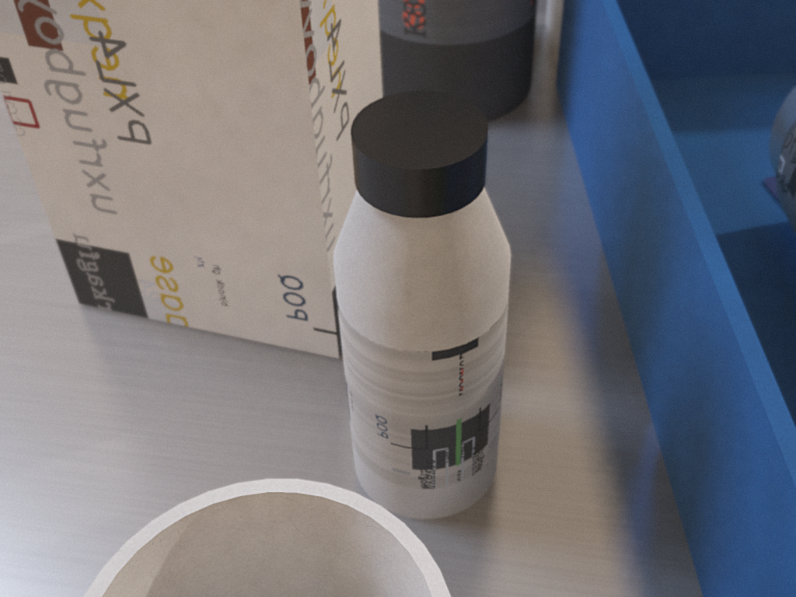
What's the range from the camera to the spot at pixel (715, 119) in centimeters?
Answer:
41.2 cm
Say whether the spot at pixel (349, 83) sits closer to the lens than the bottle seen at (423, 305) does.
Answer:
No
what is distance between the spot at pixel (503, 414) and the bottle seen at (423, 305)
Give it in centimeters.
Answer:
9.6 cm
